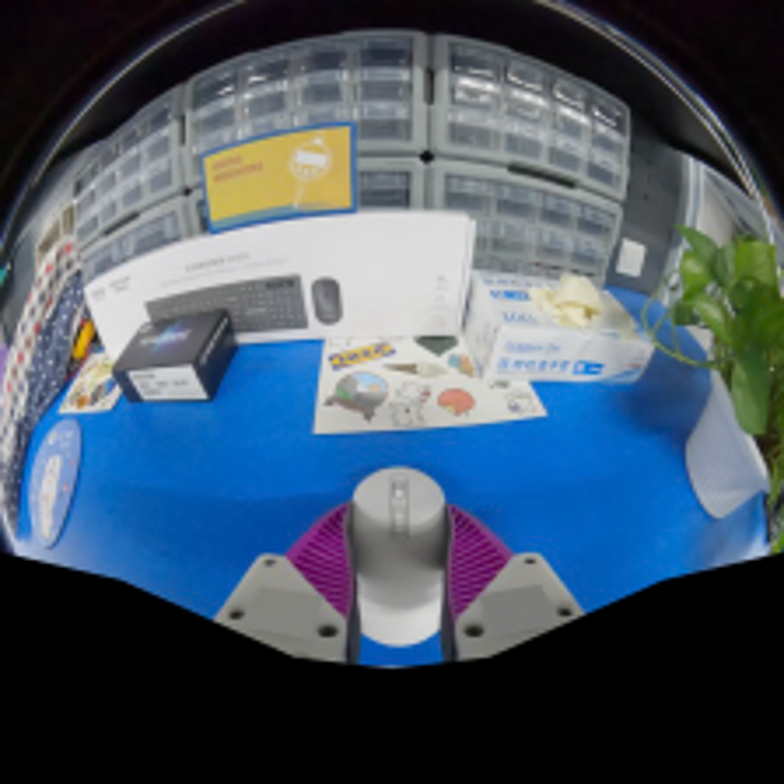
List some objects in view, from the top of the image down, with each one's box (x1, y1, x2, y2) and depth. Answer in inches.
1. gray plastic drawer cabinet: [427, 161, 623, 284], 12.1 in
2. white keyboard box: [84, 210, 476, 357], 11.2 in
3. small black box: [112, 312, 238, 402], 9.5 in
4. sticker sheet: [315, 336, 546, 434], 11.3 in

